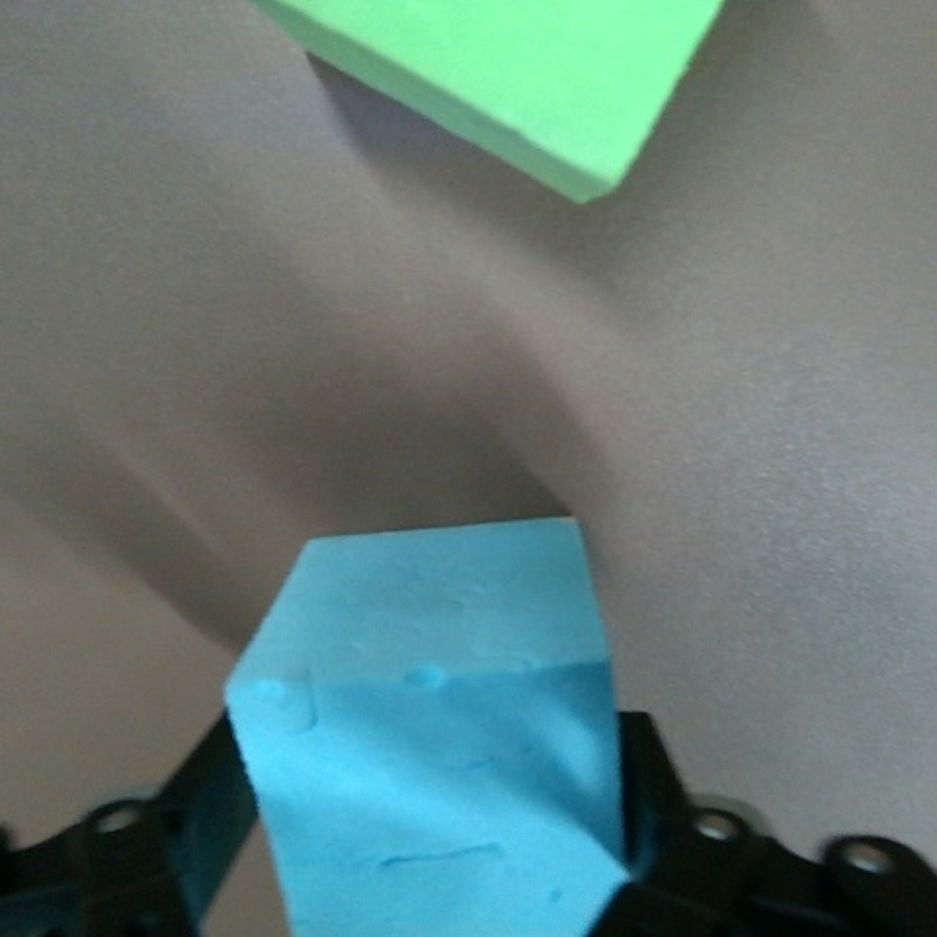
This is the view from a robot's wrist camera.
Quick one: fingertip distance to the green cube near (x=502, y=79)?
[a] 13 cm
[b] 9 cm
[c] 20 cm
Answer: a
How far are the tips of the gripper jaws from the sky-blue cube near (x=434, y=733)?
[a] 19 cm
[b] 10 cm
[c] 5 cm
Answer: c
